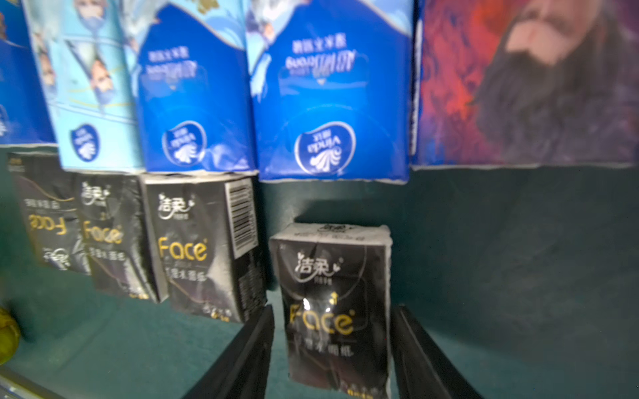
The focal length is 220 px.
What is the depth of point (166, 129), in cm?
8.2
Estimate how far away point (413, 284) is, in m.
0.100
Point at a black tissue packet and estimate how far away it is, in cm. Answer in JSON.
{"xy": [107, 194], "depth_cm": 10.2}
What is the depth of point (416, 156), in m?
0.068
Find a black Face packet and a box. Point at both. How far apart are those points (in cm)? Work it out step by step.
Black Face packet: at (331, 261), depth ≈ 8.0 cm
Box: at (329, 53), depth ≈ 6.5 cm
Offset in the image plane ≈ 6.0 cm
Depth offset = 8.0 - 6.5 = 1.5 cm
Distance = √(offset in the image plane² + depth offset²) = √(6.0² + 1.5²) = 6.2 cm
